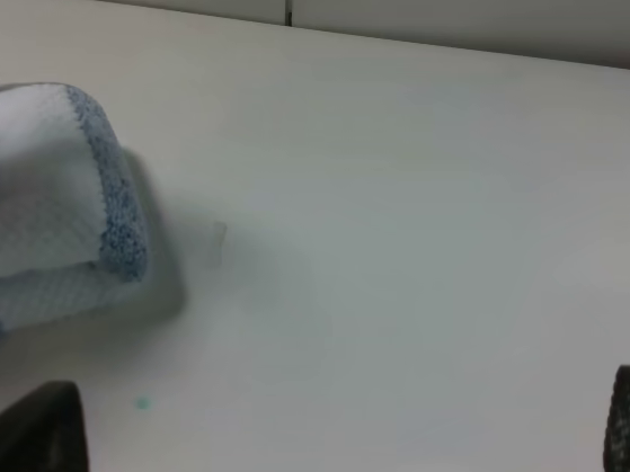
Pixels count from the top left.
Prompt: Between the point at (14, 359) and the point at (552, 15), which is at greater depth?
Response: The point at (552, 15)

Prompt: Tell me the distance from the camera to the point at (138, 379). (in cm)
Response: Approximately 40.9 centimetres

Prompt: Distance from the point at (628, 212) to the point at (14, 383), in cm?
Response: Approximately 44.6 centimetres

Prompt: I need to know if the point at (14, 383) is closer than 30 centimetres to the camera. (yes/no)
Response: No

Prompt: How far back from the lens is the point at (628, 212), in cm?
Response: Approximately 52.9 centimetres

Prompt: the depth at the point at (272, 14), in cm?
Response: Approximately 66.2 centimetres

